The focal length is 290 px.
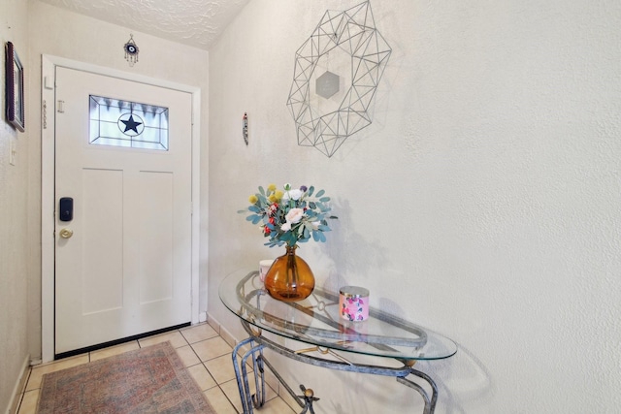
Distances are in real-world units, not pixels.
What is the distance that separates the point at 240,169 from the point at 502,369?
5.71ft

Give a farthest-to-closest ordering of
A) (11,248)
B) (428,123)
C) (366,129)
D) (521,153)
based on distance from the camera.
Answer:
(11,248) > (366,129) > (428,123) > (521,153)

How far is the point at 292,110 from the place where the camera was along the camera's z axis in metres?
1.52

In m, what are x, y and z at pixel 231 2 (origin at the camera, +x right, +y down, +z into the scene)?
(-0.51, -1.32, 1.89)

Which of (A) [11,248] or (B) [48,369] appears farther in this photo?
(B) [48,369]

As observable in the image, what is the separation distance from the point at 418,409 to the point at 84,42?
2.84 m

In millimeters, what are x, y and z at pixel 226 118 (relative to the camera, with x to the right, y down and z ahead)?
(-636, -669, 2211)

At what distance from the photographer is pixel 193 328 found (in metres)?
2.45

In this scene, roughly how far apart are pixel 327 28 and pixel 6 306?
77.5 inches

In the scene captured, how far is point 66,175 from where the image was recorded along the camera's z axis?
1992 mm

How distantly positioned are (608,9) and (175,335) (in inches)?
110

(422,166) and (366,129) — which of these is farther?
(366,129)

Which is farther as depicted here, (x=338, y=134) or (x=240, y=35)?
(x=240, y=35)

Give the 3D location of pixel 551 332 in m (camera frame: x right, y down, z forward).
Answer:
(0.56, 0.29, 0.68)

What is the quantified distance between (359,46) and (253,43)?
3.28 ft

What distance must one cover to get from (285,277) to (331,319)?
23cm

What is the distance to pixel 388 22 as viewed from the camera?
1029 mm

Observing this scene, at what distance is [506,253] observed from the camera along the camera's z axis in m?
0.75

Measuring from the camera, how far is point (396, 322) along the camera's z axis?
0.98m

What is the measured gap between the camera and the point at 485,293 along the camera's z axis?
2.60 ft

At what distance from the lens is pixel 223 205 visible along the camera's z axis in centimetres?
224

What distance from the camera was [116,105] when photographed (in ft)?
7.08

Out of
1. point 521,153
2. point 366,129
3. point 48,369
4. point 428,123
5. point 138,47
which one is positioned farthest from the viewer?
point 138,47
